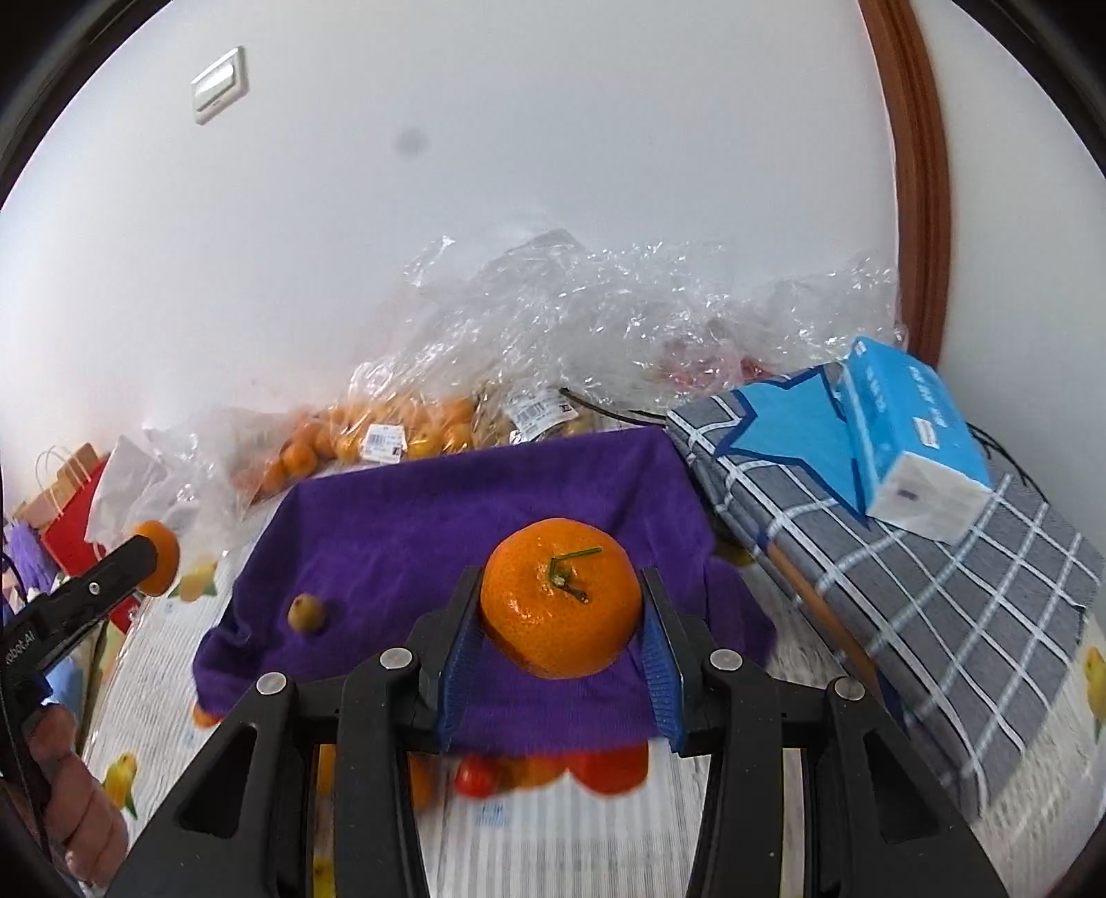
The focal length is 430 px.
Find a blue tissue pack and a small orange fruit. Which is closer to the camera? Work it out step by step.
Blue tissue pack: pixel (919, 463), depth ≈ 17.3 cm
Small orange fruit: pixel (558, 590), depth ≈ 9.2 cm
Comparison: 9.2 < 17.3
Answer: small orange fruit
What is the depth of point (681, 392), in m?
0.348
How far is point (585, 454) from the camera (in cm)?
31.0
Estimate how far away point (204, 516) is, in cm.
39.0
